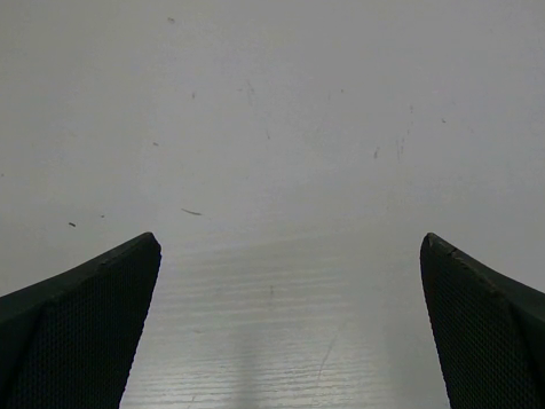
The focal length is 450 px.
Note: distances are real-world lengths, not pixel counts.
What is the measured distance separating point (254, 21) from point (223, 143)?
109 mm

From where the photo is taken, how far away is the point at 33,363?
85 mm

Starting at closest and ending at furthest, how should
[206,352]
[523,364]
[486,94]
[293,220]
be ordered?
[523,364] < [206,352] < [293,220] < [486,94]

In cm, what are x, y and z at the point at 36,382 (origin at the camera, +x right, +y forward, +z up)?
(-4.3, 8.6, -3.2)

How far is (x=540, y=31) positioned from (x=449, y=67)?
74mm

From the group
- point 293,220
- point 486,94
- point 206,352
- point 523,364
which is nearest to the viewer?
point 523,364

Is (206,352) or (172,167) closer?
(206,352)

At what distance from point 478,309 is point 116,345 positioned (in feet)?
0.293

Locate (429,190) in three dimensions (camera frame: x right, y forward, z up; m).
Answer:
(0.089, 0.249, 0.008)

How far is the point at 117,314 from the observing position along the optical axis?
12.0cm

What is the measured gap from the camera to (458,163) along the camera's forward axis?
25.4 cm

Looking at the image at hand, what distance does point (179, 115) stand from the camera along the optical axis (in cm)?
29.4

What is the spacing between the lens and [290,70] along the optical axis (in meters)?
0.301

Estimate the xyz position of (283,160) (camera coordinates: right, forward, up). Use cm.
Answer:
(0.7, 26.9, 2.6)

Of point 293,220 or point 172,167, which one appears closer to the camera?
point 293,220

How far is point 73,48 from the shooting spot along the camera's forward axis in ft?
1.094

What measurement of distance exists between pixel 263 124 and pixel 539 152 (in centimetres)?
16.6

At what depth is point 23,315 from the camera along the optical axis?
8.5cm

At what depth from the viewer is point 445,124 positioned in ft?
0.877

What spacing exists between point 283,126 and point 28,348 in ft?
0.710

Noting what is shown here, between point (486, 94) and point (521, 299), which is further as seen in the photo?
point (486, 94)

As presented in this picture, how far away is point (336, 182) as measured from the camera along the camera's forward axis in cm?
25.8

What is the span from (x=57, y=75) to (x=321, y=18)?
19.1cm
